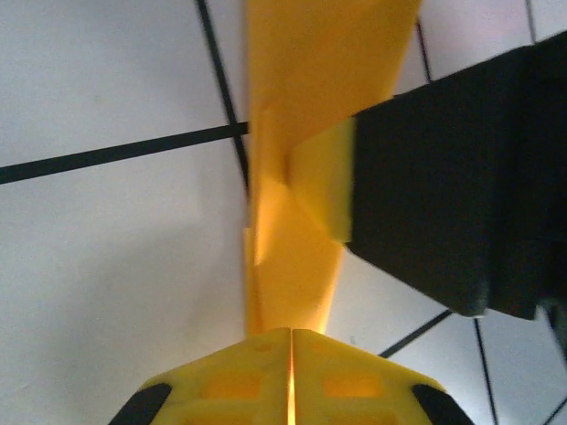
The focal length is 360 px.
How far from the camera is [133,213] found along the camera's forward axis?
0.333 ft

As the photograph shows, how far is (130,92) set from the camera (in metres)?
0.101

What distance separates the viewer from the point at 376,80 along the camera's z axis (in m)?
0.142

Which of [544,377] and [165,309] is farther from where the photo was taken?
[544,377]

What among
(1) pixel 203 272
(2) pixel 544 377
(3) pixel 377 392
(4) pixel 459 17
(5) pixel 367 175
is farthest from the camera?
(2) pixel 544 377

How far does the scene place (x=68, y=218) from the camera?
0.094m

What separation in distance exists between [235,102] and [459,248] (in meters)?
0.079

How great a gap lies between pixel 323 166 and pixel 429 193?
30 mm

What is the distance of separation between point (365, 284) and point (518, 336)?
4.72 inches

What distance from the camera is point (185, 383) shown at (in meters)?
0.064

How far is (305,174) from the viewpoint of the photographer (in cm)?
11.1

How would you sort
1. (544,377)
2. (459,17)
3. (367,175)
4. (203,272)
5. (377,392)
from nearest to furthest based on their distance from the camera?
(377,392)
(367,175)
(203,272)
(459,17)
(544,377)

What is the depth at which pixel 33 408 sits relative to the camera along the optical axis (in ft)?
0.294

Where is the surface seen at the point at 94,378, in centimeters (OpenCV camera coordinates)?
(-5.1, 4.5, 9.6)

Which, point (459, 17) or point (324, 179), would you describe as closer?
point (324, 179)

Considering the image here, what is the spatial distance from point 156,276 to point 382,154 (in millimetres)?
71

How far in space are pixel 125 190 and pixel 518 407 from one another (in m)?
0.229

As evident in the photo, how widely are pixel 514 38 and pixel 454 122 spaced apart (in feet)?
0.570

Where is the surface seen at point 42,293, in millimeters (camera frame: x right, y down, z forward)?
(-61, 21, 91)

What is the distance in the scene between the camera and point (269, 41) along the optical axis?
122mm

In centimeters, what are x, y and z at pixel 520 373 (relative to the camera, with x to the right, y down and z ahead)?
(13.3, 9.0, 19.9)

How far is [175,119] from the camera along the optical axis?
0.107m
